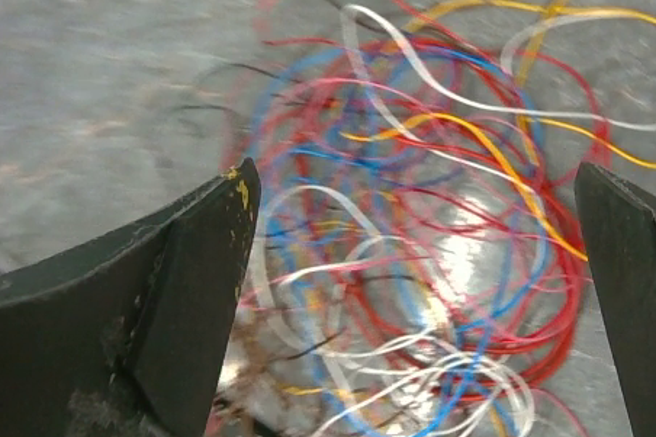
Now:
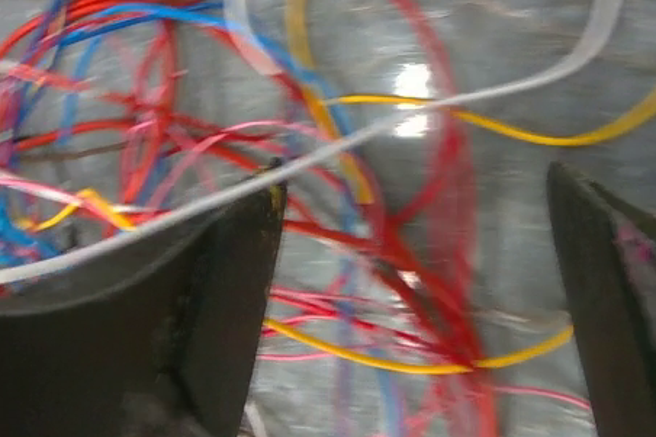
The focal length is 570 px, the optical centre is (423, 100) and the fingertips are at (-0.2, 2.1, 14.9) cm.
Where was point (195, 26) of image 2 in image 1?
[469, 66]
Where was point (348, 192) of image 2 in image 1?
[527, 163]
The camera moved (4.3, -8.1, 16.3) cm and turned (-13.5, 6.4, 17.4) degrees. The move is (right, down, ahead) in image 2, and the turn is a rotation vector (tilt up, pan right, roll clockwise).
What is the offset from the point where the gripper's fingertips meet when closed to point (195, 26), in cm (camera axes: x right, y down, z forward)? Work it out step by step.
Same point in image 1: (469, 66)
Lens distortion: small
With the camera's turn undone = (469, 66) rotated by (13.5, -6.4, -17.4) degrees = (373, -74)
Disparity in x = 373 - 195 = 178 px
Pixels from centre = 373 - 423 = -50 px
Depth = (focal length * move right - pixels from centre * move ahead) / disparity = (570 * 4.3 - (-50) * 16.3) / 178 = (2451 - (-815)) / 178 = 3266 / 178 = 18.3 cm
Right of the camera = (x - centre x) * depth / focal length = (195 - 423) * 18.3 / 570 = -7.3 cm
Down from the camera = (y - centre y) * depth / focal length = (26 - 100) * 18.3 / 570 = -2.4 cm
From the fingertips = (right, down, depth) - fingertips = (-7.3, -2.4, 18.3) - (-0.2, 2.1, 14.9) = (-7.1, -4.5, 3.4) cm
Would closing now pinch that exact spot? no
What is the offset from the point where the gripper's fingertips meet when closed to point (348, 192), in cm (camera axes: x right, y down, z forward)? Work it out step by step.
Same point in image 1: (527, 163)
Lens distortion: small
With the camera's turn undone = (527, 163) rotated by (13.5, -6.4, -17.4) degrees = (457, 6)
Disparity in y = 6 - 192 = -186 px
Pixels from centre = 6 - 100 = -94 px
Depth = (focal length * move down - pixels from centre * move ahead) / disparity = (570 * (-8.1) - (-94) * 16.3) / (-186) = (-4617 - (-1532.2)) / (-186) = -3084.8 / (-186) = 16.6 cm
Right of the camera = (x - centre x) * depth / focal length = (348 - 423) * 16.6 / 570 = -2.2 cm
Down from the camera = (y - centre y) * depth / focal length = (192 - 100) * 16.6 / 570 = 2.7 cm
From the fingertips = (right, down, depth) - fingertips = (-2.2, 2.7, 16.6) - (-0.2, 2.1, 14.9) = (-2.0, 0.6, 1.7) cm
Would closing now pinch that exact spot? maybe
